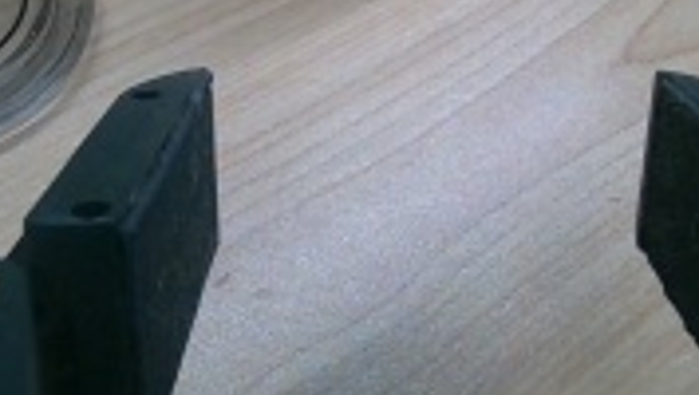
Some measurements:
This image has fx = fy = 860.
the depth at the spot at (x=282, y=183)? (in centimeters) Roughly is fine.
It's about 15 cm away.
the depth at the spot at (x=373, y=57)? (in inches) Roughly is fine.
I'd say 6 in.
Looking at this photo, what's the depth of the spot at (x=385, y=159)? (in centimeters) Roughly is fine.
Approximately 15 cm.
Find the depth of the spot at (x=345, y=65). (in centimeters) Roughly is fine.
16 cm.
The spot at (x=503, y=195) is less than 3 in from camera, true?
no
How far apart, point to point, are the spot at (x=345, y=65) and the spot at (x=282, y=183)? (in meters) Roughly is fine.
About 0.03 m, straight-line.
